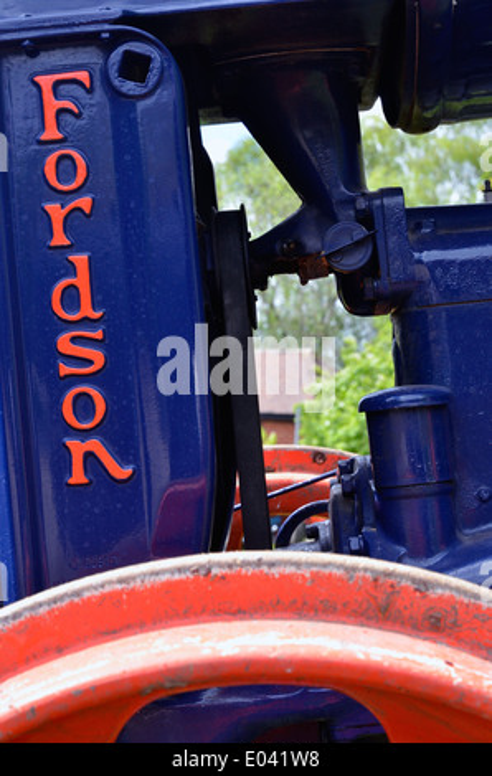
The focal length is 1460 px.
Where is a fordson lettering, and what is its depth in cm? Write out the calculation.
Location: (76, 281)
Edges: (56, 73), (86, 482)
Apparent span = √((86 - 56)² + (482 - 73)²) = 410 px
Physical span ≈ 29.7 cm
Distance from the camera = focal length · physical span / apparent span = 1460 · 29.7 / 410 = 105.8 cm
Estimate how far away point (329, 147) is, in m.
1.210
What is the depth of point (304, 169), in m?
1.217
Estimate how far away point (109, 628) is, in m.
0.913
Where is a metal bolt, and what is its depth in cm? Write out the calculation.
Location: (134, 70)
Edges: (121, 93), (147, 43)
Apparent span = √((147 - 121)² + (93 - 43)²) = 56 px
Physical span ≈ 4.1 cm
Distance from the camera = focal length · physical span / apparent span = 1460 · 4.1 / 56 = 106.9 cm
